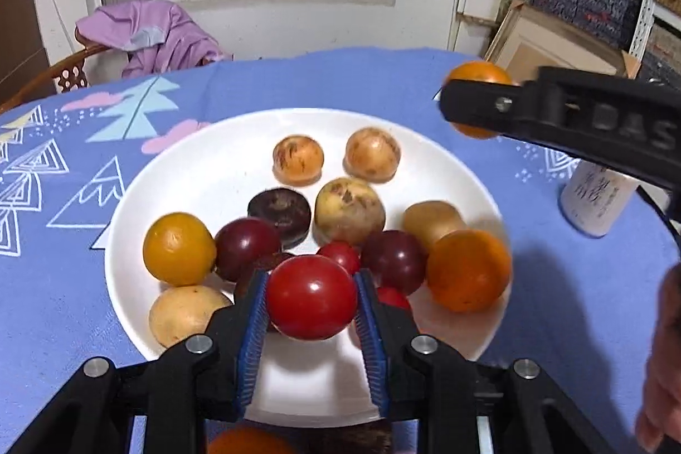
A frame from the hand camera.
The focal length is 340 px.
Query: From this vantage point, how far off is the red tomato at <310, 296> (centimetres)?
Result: About 10.0 cm.
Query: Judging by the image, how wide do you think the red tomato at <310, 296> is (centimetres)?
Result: That'd be about 2.9 cm.
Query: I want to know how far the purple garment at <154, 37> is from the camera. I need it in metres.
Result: 0.804 m from the camera.
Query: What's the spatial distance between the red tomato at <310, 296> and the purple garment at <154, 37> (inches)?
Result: It's about 37.3 in.
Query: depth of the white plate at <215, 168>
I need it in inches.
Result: Estimated at 10.5 in.
